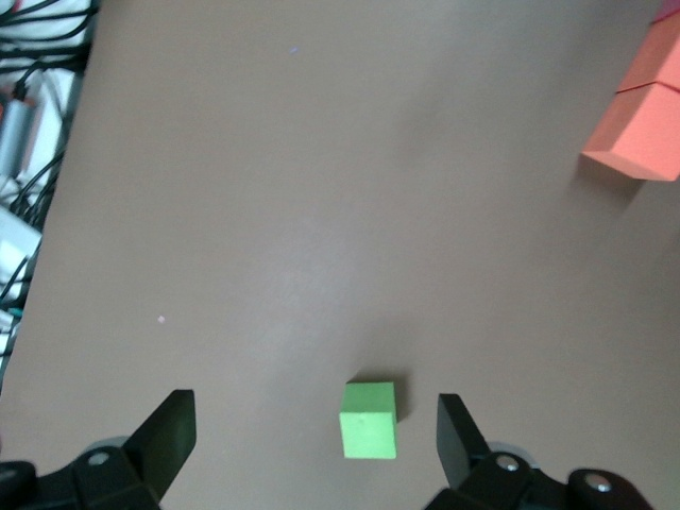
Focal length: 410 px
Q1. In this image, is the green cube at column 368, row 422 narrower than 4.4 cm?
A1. Nope.

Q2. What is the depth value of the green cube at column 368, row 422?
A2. 45.3 cm.

